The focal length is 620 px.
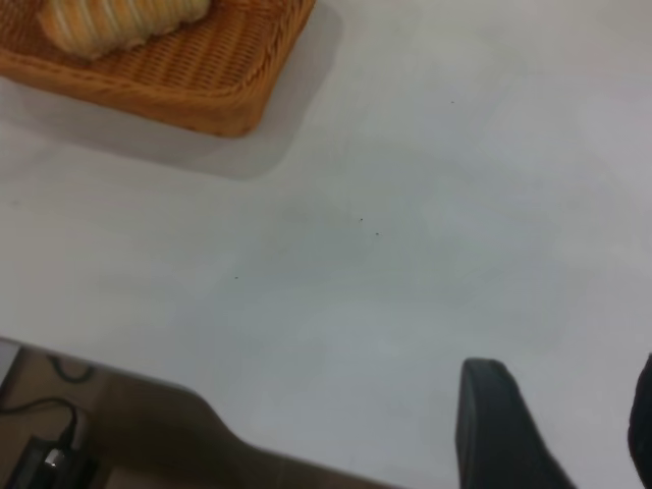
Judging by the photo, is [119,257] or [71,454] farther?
[71,454]

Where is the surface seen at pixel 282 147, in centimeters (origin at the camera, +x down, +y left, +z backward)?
(-8.3, 3.1, -50.0)

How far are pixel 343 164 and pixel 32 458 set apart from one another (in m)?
0.873

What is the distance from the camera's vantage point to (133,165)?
1.625ft

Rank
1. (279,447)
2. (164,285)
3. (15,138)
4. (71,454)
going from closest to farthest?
(279,447) → (164,285) → (15,138) → (71,454)

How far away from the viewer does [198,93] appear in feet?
1.370

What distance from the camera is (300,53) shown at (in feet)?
1.775

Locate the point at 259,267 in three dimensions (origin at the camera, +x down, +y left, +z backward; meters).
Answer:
(0.013, 0.045, -0.455)

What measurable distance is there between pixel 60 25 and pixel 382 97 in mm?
259

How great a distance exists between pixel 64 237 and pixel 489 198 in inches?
12.71

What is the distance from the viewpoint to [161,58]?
0.524 metres

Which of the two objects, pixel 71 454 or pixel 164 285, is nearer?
pixel 164 285

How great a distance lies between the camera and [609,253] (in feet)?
1.488

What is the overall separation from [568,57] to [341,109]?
19.9 cm

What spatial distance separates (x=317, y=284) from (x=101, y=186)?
0.620ft

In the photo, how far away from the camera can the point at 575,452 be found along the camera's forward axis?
1.300 feet

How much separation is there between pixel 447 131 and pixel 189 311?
248 millimetres

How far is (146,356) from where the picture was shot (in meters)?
0.429

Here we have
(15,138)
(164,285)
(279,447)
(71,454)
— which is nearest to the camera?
(279,447)

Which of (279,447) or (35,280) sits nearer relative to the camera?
(279,447)

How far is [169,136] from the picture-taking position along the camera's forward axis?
1.662 ft

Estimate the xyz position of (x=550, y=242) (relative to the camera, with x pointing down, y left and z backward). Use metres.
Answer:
(-0.005, -0.169, -0.458)

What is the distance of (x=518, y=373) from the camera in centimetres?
41.8
